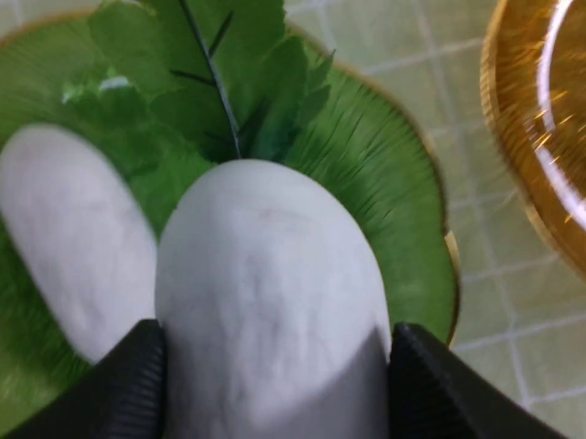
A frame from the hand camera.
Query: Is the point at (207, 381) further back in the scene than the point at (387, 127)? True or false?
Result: False
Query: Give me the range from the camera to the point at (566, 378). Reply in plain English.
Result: From the look of it, the point at (566, 378) is 0.285 m from the camera.
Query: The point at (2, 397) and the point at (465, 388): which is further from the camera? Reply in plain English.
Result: Of the point at (2, 397) and the point at (465, 388), the camera is farther from the point at (2, 397).
